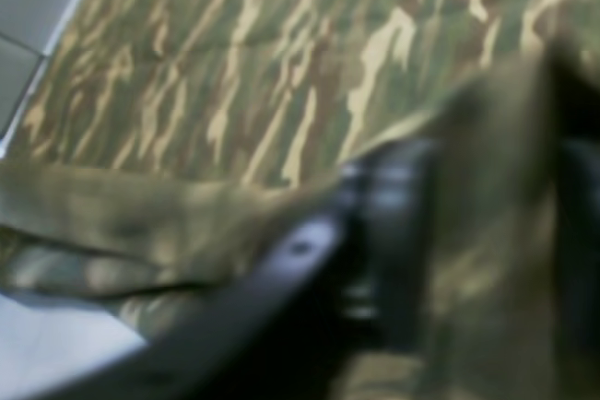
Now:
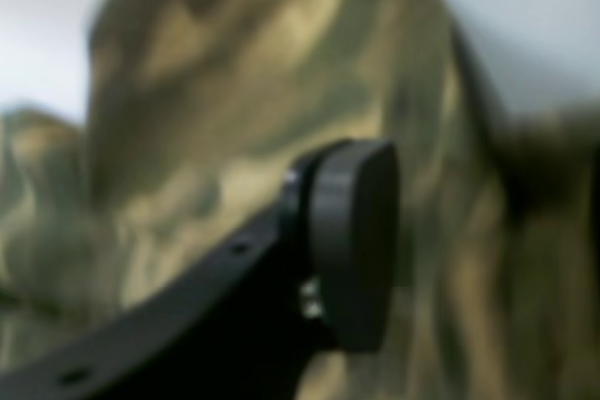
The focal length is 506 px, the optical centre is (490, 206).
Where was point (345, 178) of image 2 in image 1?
moved
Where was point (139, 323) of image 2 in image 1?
on the gripper
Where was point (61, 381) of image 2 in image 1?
on the gripper
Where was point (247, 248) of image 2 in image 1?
on the gripper
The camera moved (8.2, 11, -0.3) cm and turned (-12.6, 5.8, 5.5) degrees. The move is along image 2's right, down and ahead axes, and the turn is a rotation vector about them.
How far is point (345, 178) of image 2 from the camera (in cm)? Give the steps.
Match in image 1: it moved, so can't triangulate
Depth ≈ 8.5 cm
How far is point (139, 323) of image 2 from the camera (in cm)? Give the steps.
Match in image 1: it moves with the camera, so can't triangulate
Depth ≈ 6.4 cm
